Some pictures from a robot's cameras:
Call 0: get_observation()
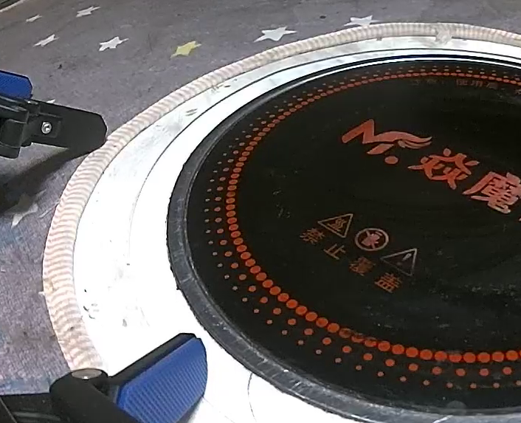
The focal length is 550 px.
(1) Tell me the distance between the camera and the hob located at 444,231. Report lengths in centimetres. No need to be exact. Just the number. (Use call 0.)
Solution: 20
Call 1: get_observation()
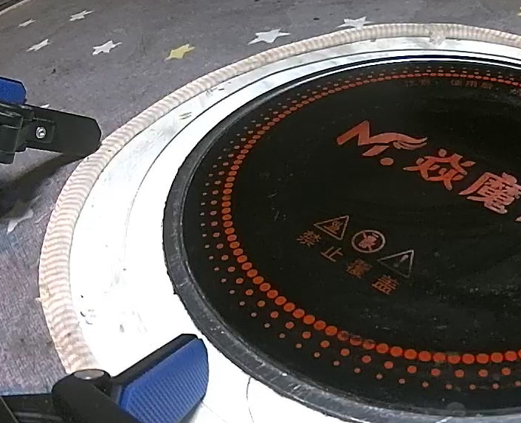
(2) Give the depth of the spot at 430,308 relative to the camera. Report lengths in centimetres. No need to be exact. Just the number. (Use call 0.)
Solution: 18
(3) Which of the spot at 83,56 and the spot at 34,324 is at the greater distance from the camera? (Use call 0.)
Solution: spot at 83,56
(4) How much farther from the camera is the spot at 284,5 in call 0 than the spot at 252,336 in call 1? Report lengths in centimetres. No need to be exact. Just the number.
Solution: 22
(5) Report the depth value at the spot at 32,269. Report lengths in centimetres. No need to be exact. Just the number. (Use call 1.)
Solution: 22
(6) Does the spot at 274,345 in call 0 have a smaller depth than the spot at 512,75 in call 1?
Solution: yes
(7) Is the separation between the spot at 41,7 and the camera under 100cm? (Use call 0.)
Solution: yes
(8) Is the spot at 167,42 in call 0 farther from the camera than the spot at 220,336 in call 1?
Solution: yes
